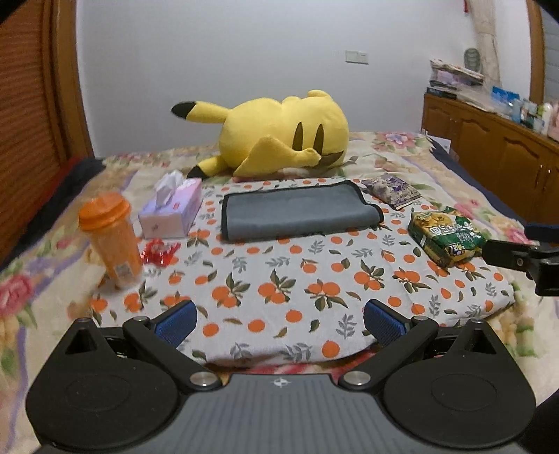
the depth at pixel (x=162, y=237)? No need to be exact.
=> 46 cm
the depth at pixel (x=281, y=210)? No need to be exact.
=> 52 cm
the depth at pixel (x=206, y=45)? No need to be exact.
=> 129 cm
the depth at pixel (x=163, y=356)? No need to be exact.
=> 7 cm
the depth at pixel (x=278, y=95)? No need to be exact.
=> 158 cm
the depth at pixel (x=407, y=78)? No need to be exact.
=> 153 cm
